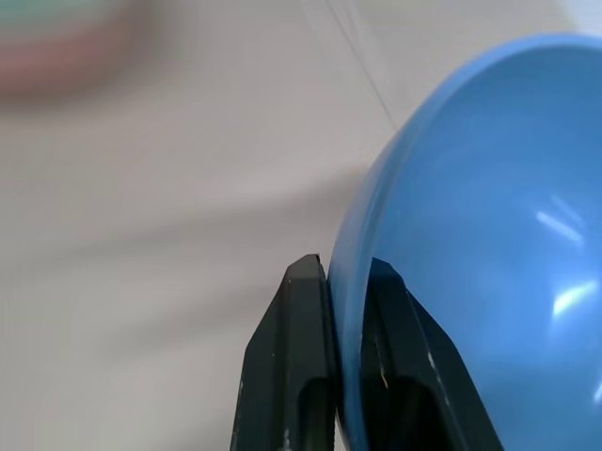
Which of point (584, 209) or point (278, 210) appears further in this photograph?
point (278, 210)

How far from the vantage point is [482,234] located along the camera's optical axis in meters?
0.129

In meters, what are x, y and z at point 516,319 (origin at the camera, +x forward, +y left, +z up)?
(0.135, -0.081, -0.035)

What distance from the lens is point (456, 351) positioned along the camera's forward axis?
0.064m

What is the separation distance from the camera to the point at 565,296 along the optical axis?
139mm

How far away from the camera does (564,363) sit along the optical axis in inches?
5.45

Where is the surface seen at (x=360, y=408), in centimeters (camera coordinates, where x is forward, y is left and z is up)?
(6.2, -1.1, -3.1)

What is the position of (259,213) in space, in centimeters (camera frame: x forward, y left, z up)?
(20.2, 2.0, 0.6)

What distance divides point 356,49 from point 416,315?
27.5cm

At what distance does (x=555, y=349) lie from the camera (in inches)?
5.45

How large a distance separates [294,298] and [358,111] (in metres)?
0.226

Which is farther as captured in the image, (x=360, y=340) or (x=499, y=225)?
(x=499, y=225)

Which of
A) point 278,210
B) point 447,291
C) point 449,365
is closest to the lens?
point 449,365

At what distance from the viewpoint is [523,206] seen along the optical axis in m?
0.133

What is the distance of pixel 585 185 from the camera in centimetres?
13.4

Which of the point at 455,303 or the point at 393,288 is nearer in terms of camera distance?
the point at 393,288

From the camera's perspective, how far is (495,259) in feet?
0.434

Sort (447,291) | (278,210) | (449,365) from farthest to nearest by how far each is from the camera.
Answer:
(278,210) > (447,291) > (449,365)

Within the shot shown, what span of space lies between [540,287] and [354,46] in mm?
230

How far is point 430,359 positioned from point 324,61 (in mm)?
255

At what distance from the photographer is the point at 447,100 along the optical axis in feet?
0.232

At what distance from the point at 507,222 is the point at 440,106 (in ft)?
0.265
